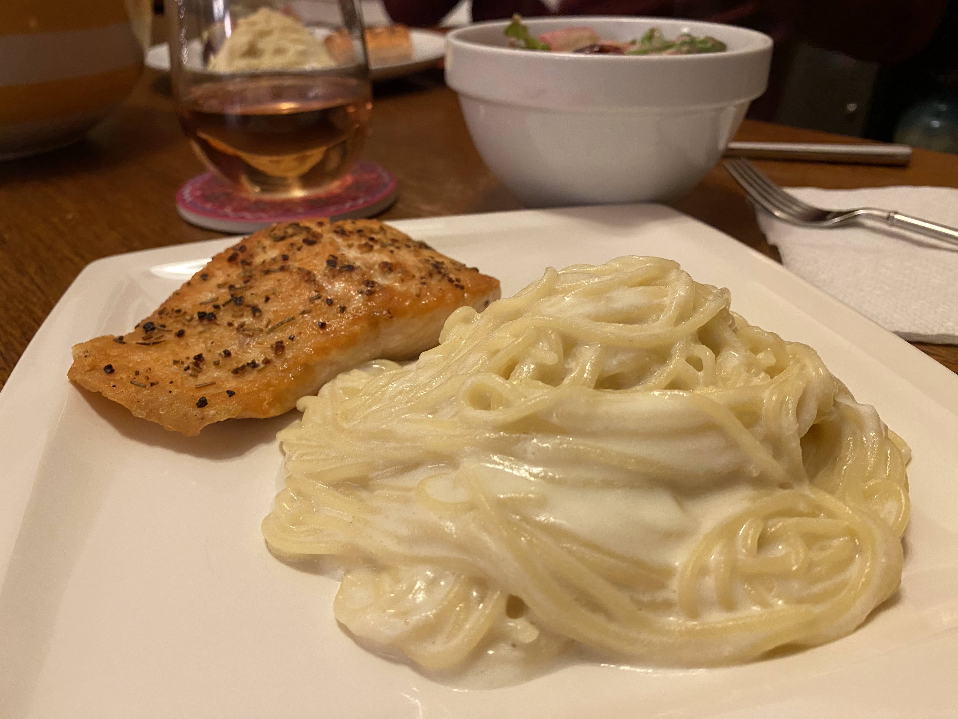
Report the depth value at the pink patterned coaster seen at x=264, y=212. 456 mm or so.
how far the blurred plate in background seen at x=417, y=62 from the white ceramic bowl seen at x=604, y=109 Around 320 mm, point to point.
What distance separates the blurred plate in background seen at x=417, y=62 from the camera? About 681 mm.
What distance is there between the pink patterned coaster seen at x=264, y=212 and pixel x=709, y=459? Looks like 274 mm.
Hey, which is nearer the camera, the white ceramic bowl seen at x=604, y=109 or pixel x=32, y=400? Pixel x=32, y=400 is the nearer one.
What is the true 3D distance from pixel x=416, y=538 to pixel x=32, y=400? About 133 mm, straight-line.
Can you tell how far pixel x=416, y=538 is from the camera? That's 259 mm.
